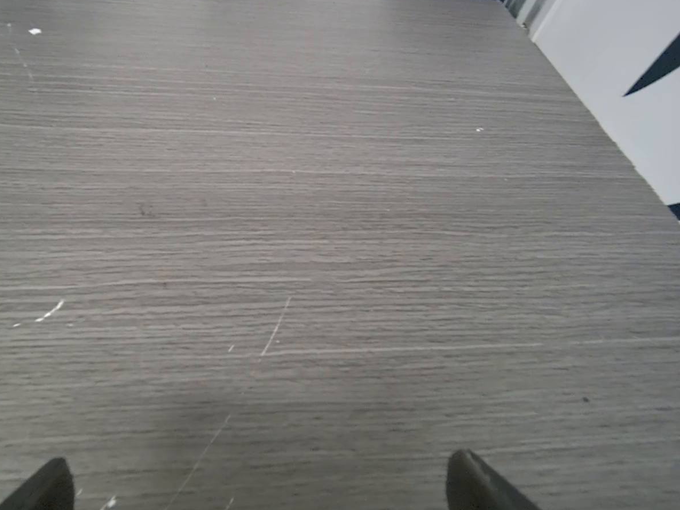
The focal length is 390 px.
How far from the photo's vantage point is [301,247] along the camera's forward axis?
0.185 metres

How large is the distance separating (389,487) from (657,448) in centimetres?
10.9

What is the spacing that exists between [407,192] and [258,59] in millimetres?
144

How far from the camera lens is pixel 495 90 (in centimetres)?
30.8

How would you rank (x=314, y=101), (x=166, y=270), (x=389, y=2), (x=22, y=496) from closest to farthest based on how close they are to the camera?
(x=22, y=496), (x=166, y=270), (x=314, y=101), (x=389, y=2)

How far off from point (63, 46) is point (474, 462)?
12.40 inches

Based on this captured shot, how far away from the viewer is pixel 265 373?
0.488 feet

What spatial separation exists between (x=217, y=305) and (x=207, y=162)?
84 millimetres

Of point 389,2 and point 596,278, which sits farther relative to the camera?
point 389,2

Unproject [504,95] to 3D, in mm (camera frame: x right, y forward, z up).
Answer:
(116, 306, 110)

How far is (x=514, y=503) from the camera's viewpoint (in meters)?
0.080

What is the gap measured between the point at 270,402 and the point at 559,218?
7.44 inches

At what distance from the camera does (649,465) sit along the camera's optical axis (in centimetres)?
17.0

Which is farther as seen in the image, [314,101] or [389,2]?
[389,2]

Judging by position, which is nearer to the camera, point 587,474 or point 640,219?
point 587,474

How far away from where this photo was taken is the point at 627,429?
0.576ft

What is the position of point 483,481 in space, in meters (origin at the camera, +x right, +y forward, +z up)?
(0.027, 0.085, -0.042)

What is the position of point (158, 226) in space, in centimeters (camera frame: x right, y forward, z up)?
(-8.7, 17.2, 1.3)

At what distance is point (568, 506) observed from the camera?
152mm

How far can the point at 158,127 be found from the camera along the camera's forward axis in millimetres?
208

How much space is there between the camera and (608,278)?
0.223 m

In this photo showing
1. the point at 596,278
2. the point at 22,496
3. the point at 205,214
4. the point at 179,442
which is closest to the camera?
the point at 22,496

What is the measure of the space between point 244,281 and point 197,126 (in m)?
0.104
